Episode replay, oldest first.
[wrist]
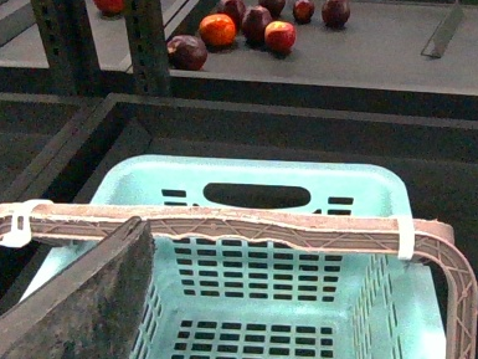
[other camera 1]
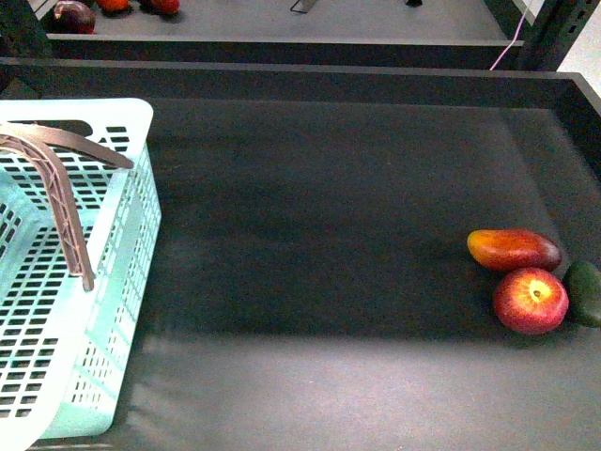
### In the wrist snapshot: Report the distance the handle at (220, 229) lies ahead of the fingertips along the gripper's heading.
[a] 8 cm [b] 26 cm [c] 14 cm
c

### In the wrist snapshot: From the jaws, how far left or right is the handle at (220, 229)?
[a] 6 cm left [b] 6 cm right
a

